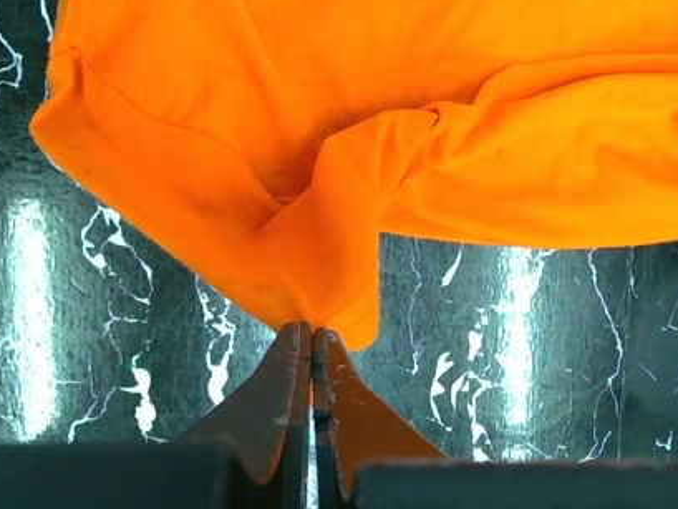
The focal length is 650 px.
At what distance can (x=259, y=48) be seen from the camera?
265mm

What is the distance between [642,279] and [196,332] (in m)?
0.23

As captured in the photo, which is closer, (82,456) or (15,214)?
(82,456)

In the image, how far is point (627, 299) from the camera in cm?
33.5

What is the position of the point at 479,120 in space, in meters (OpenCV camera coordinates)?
(0.062, -0.059, 0.285)

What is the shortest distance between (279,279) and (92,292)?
8.7 cm

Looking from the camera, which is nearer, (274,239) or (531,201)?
(274,239)

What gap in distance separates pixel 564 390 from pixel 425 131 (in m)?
0.16

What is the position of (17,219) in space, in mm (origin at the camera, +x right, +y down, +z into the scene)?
(-132, -14, 261)

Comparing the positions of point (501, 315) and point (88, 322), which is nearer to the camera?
point (88, 322)

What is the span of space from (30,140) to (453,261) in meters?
0.19

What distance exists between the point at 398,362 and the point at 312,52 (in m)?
0.15

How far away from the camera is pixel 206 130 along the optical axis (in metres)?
0.26

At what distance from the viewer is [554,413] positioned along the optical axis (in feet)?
1.08

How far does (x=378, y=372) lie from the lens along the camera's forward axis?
114mm

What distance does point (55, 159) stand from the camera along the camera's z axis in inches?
9.64

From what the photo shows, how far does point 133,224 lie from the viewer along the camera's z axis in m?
0.27

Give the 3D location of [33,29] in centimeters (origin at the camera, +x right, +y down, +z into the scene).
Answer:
(-12.2, -9.1, 25.6)

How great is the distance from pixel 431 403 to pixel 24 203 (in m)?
0.20

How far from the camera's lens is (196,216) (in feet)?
0.84

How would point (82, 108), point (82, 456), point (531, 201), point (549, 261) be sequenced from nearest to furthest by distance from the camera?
point (82, 456) → point (82, 108) → point (531, 201) → point (549, 261)

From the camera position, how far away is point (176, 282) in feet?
0.92

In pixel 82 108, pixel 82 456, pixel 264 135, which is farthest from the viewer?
pixel 264 135
